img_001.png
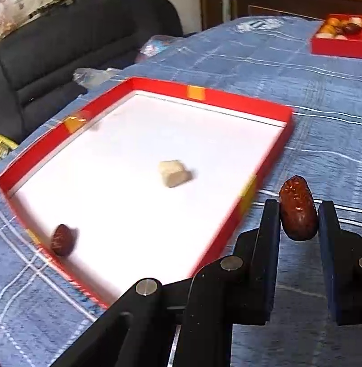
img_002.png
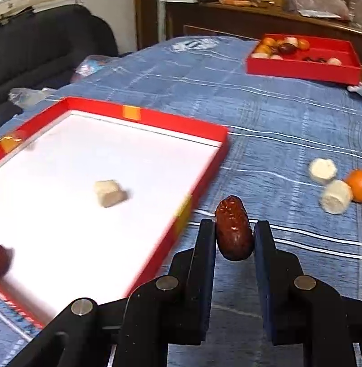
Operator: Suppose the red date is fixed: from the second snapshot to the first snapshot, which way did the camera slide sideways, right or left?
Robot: left
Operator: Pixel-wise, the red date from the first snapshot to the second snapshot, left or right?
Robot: left
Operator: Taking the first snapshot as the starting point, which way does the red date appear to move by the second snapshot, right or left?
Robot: left
